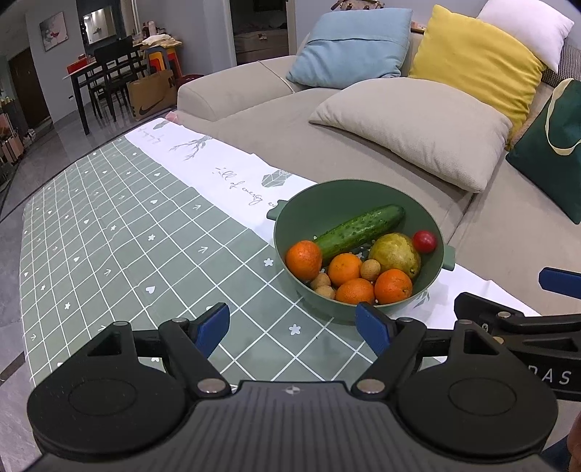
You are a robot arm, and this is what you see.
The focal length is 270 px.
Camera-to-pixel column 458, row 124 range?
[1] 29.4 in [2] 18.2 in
[2]
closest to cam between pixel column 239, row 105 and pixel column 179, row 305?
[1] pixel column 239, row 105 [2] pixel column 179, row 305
[2]
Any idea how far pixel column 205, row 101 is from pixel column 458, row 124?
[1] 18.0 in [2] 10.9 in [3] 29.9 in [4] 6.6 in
[3]
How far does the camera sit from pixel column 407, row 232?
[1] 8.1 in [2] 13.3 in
[2]
